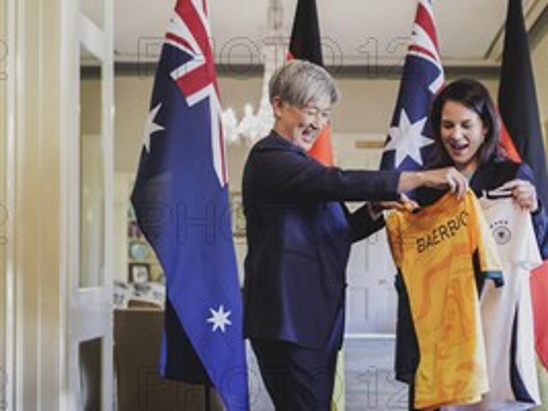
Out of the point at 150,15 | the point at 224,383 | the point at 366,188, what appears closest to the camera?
the point at 366,188

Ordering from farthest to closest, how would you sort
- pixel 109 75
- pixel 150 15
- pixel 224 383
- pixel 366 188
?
pixel 150 15, pixel 109 75, pixel 224 383, pixel 366 188

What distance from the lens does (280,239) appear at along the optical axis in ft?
7.14

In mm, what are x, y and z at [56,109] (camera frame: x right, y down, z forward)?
(-840, -364, 3282)

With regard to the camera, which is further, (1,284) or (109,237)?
(109,237)

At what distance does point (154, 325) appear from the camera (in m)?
4.80

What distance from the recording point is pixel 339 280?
222cm

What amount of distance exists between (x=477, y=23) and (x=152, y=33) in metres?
3.17

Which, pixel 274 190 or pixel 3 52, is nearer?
pixel 274 190

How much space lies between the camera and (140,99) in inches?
391

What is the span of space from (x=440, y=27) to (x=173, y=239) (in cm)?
554

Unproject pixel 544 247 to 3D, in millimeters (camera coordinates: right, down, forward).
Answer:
(795, 122, 2329)

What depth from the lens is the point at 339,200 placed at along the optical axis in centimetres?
210

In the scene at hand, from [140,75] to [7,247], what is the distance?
6853 mm

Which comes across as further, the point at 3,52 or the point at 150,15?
the point at 150,15

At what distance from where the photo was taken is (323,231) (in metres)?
2.22

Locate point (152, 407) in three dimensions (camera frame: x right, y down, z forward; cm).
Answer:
(-71, 119, 477)

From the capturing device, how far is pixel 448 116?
2273 millimetres

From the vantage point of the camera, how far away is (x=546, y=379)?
3003 millimetres

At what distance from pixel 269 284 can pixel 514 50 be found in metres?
1.78

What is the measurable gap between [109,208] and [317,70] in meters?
1.90

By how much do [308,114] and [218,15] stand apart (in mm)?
5780

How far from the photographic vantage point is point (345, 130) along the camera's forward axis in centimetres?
969
